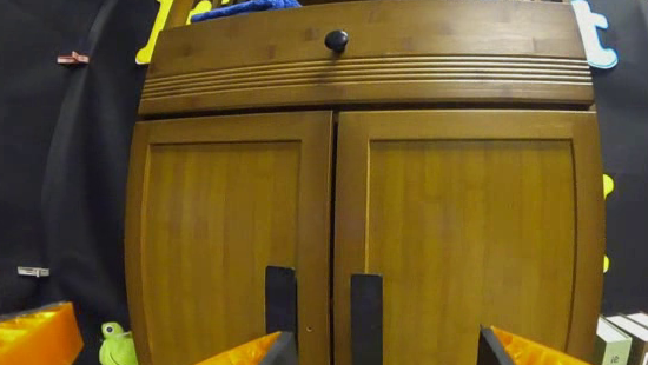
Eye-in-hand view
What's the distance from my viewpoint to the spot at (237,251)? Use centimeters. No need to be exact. 39 cm from the camera.
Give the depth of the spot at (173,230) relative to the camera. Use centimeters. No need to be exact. That's 42 cm.
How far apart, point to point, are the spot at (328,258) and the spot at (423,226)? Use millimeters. Looks like 100 mm.
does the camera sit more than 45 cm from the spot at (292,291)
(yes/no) no
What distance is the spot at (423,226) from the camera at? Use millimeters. It's 349 mm away.
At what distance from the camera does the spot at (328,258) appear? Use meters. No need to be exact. Roughly 0.37 m from the viewpoint.
